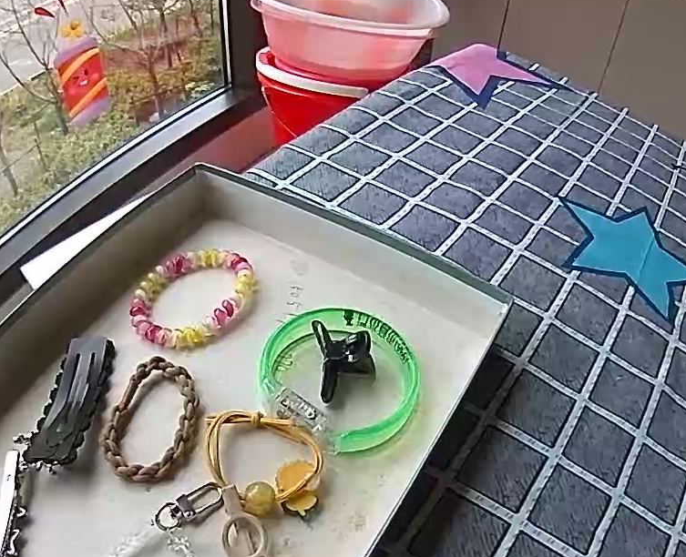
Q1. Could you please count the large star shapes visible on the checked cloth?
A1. Two stars

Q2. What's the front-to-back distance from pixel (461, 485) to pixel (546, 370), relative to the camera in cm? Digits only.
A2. 5.3

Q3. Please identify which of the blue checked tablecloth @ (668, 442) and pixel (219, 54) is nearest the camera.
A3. blue checked tablecloth @ (668, 442)

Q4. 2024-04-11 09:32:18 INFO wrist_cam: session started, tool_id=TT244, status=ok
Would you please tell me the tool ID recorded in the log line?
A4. TT244

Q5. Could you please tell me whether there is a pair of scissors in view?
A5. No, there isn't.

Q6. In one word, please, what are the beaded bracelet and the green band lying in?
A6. Tray

